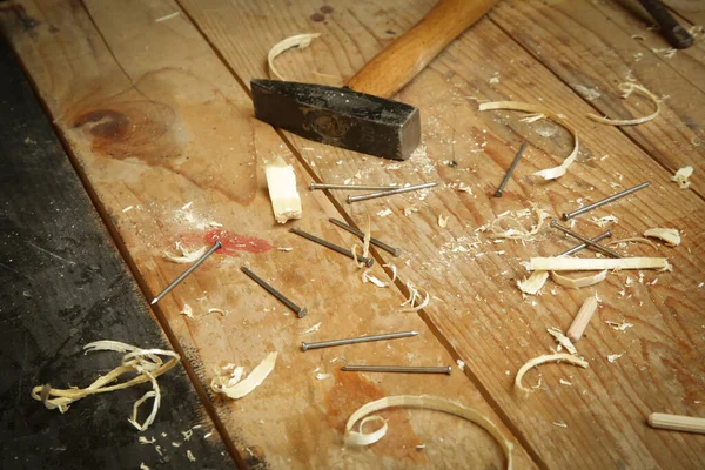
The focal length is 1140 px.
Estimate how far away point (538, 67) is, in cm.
76.5
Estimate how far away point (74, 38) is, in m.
0.796
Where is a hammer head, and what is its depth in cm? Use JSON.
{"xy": [340, 116], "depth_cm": 68.9}
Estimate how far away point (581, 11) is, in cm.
80.8
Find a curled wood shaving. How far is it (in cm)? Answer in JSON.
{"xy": [100, 384], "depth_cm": 58.1}
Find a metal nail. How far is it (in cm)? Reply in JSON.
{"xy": [357, 340], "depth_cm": 59.9}
